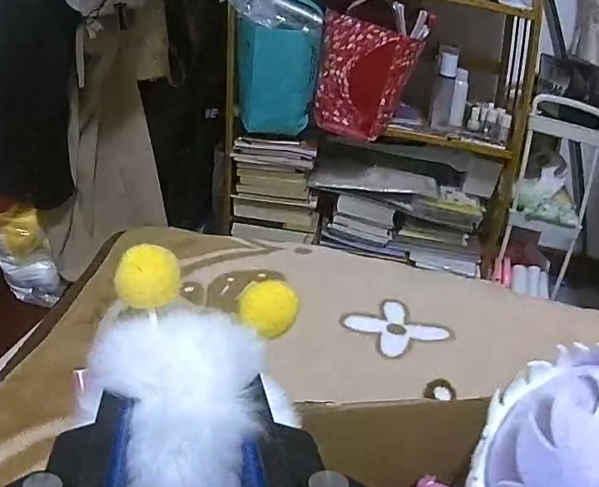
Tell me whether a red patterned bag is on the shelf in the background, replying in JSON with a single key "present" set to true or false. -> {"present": true}
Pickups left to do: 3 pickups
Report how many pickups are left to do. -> 3 pickups
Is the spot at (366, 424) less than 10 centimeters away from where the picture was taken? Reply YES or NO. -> NO.
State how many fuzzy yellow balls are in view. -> There are two fuzzy yellow balls.
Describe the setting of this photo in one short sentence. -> It is a cluttered indoor room with a blanket-covered surface in front of a shelf.
